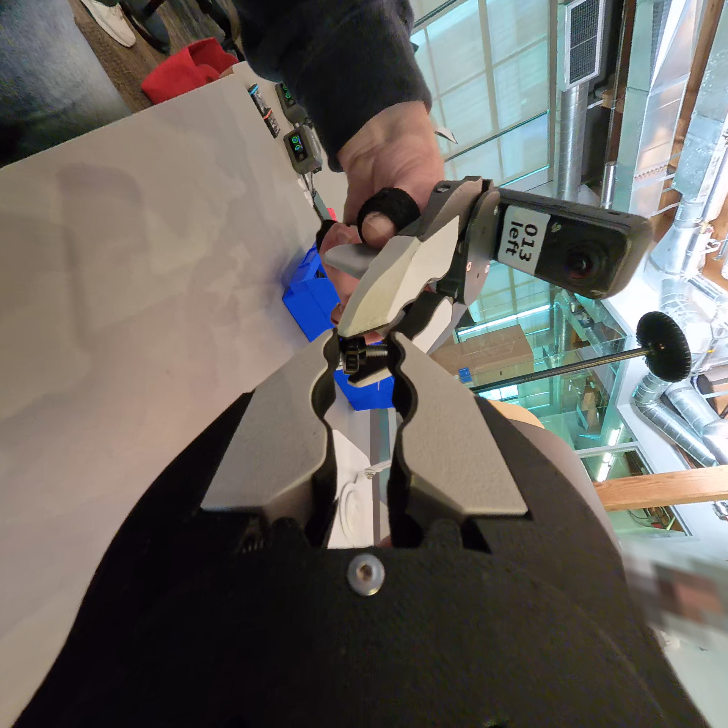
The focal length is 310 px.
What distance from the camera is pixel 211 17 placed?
1788mm

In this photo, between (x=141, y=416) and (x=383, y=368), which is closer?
(x=383, y=368)

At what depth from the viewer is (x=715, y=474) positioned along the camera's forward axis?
6.847ft

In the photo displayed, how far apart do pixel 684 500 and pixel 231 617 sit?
10.390ft

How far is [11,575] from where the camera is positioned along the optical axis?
5.90 inches

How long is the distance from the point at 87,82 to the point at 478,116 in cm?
542.2

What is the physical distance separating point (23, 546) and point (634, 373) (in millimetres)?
4471

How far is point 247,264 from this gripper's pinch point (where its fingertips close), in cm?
31.8

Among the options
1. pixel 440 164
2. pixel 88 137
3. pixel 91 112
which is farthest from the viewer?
pixel 91 112

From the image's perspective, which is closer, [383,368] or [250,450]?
[250,450]

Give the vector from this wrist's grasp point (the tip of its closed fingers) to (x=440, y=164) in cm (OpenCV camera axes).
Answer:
(5.1, -12.0, 5.3)

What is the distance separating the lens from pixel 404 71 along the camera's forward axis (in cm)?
19.5

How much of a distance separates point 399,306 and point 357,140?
14.5 centimetres

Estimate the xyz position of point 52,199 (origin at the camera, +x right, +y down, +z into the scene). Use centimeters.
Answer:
(-21.5, -11.4, 21.1)

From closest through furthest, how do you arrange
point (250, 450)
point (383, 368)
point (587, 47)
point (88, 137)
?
point (250, 450)
point (383, 368)
point (88, 137)
point (587, 47)

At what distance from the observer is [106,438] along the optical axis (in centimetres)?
20.2

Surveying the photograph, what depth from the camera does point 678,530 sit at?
331.6 cm

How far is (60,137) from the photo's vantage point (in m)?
0.286

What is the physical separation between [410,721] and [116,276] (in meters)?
0.303

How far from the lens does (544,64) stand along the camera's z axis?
151.55 inches

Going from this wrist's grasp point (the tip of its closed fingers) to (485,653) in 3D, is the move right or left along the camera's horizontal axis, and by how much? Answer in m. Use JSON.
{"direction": "right", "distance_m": 0.016}

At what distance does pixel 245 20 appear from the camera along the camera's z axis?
19.9cm

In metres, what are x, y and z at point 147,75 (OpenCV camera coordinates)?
(-0.866, -1.152, 1.221)

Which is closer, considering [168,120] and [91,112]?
[91,112]

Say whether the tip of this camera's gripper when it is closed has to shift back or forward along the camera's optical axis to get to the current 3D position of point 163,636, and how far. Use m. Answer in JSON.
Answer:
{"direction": "back", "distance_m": 0.110}

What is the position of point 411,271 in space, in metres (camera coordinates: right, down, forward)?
(0.022, -0.043, 0.141)

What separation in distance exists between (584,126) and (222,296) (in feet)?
17.052
